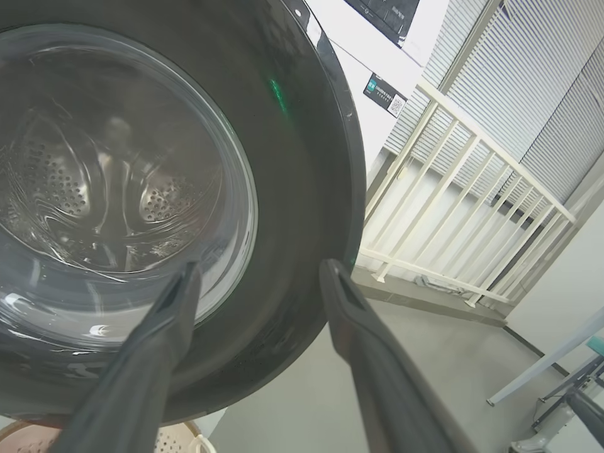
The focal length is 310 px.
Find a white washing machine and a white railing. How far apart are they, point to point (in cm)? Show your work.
White washing machine: at (381, 32), depth ≈ 34.2 cm
White railing: at (474, 253), depth ≈ 194.1 cm
Offset across the image ≈ 131.0 cm
Depth offset = 194.1 - 34.2 = 159.9 cm
Distance = sqrt(offset across the image^2 + depth offset^2) = sqrt(131.0^2 + 159.9^2) = 206.7 cm
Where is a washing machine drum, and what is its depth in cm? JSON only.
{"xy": [110, 140], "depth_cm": 32.1}
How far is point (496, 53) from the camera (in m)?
1.364
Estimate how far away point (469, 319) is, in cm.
200.4
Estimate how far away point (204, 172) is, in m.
0.336
